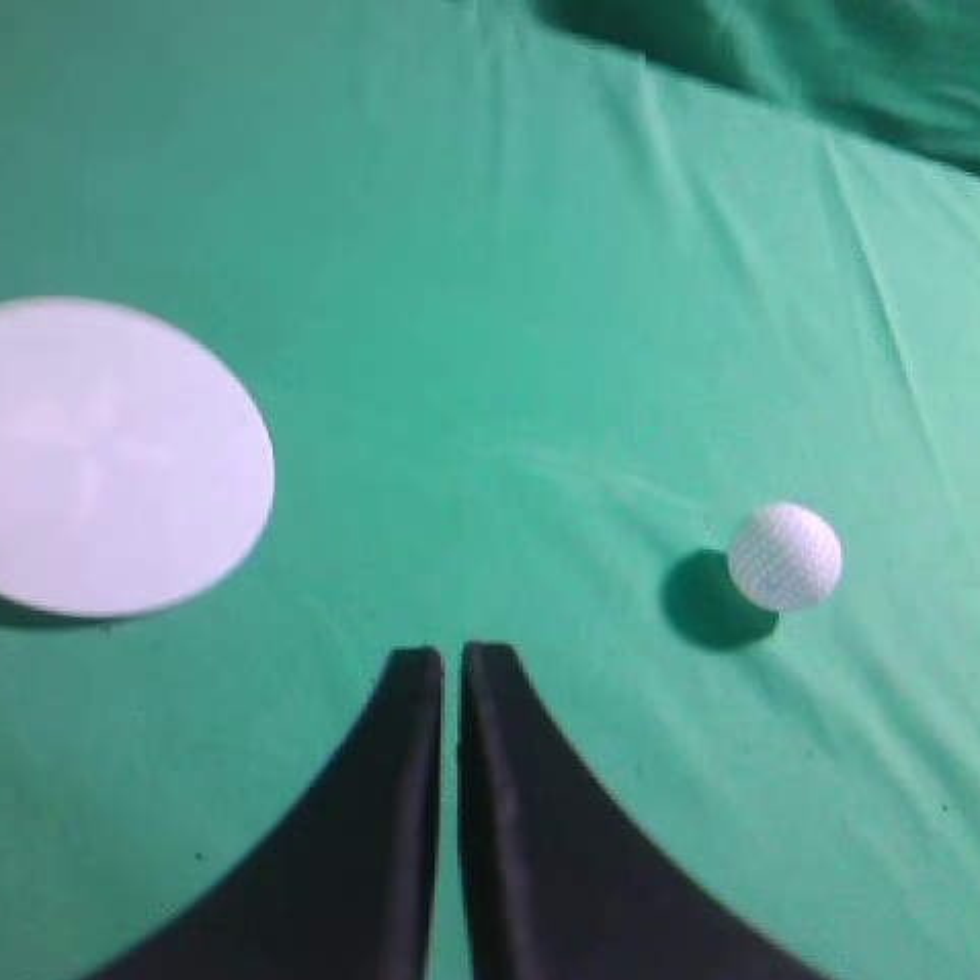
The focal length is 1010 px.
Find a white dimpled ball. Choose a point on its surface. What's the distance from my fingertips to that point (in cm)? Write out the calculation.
Where the fingertips would meet: at (459, 724), depth: about 12.0 cm
White dimpled ball: at (784, 554), depth: about 36.6 cm
Forward = object depth - fingertip depth = 36.6 - 12.0 = 24.6 cm
Right of the fingertips: about 12.2 cm
Down from the fingertips: about 0.3 cm
Total distance = sqrt(forward^2 + right^2 + down^2) = sqrt(24.6^2 + 12.2^2 + 0.3^2) = 27.5 cm
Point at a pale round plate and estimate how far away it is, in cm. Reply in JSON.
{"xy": [78, 456], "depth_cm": 32.7}
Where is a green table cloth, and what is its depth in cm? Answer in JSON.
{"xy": [556, 306], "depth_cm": 47.3}
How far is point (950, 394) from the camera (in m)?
0.533
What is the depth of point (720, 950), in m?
0.064
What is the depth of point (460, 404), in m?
0.411
